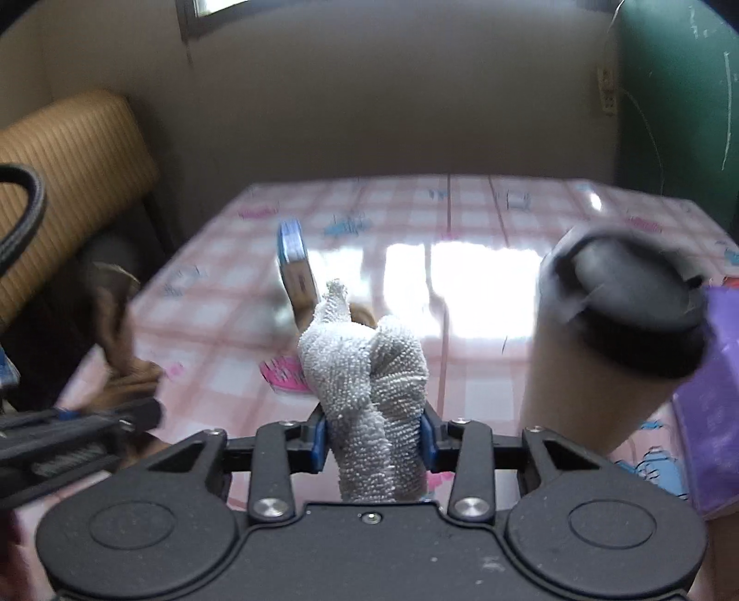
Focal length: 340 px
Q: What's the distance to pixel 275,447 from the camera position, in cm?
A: Around 8.0 centimeters
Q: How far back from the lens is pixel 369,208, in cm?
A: Around 45.4 centimeters
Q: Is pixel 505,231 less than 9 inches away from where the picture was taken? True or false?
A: False
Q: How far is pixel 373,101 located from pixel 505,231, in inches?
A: Around 31.4 inches
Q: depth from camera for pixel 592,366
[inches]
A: Around 3.8 inches
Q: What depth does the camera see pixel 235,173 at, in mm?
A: Around 1071 millimeters
